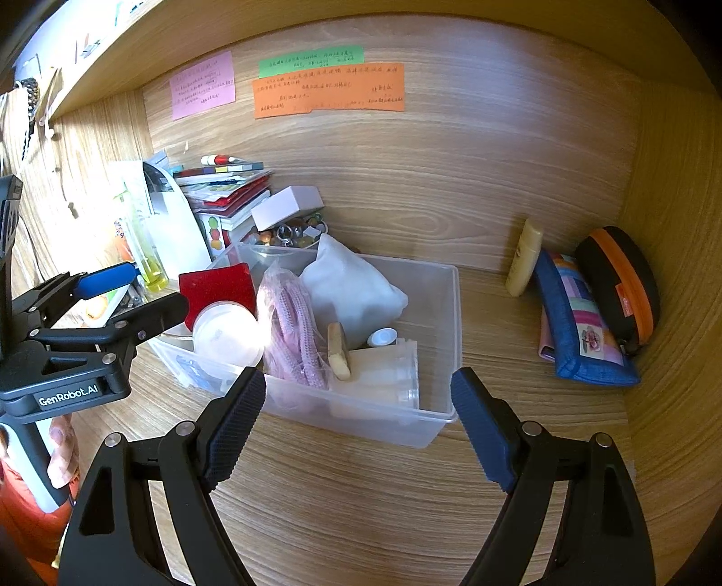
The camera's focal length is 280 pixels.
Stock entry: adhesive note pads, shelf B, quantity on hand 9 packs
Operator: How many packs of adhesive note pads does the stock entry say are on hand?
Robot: The stock entry says there are 9 packs on hand.
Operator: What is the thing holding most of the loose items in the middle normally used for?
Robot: It is normally used for storing small items and keeping them together.
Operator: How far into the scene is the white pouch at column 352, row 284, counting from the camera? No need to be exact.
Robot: 25 cm
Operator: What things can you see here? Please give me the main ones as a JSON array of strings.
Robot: ["clear plastic bin", "red pouch", "white pouch", "purple bundle of cord or fabric", "stack of books and papers", "small white box", "sticky notes", "beige bottle", "blue pouch", "black and orange case", "wooden desk", "black gripper"]
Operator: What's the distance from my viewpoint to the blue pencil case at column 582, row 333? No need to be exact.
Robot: 20 cm
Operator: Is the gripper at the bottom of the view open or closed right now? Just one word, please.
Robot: Open
